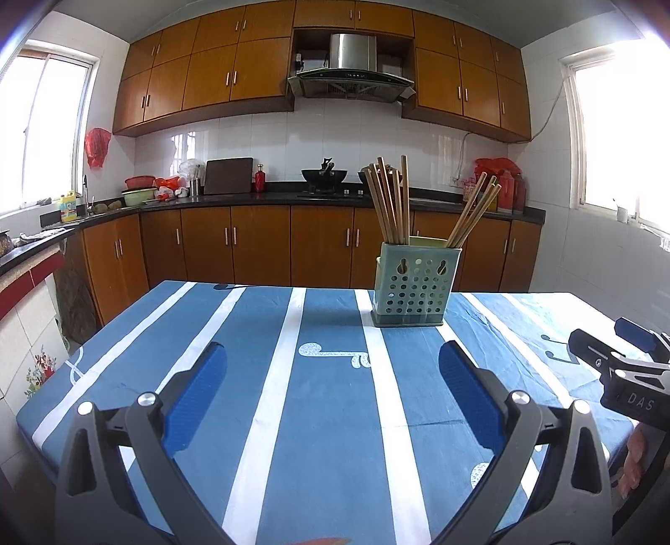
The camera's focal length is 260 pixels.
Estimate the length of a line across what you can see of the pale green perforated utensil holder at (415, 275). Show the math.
True size ≈ 15.4 cm
Edges: (412, 325), (420, 237)
Apparent size = √((420 − 412)² + (325 − 237)²) = 88 px
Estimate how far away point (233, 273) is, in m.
1.605
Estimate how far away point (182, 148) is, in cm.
182.2
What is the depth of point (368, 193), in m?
1.697
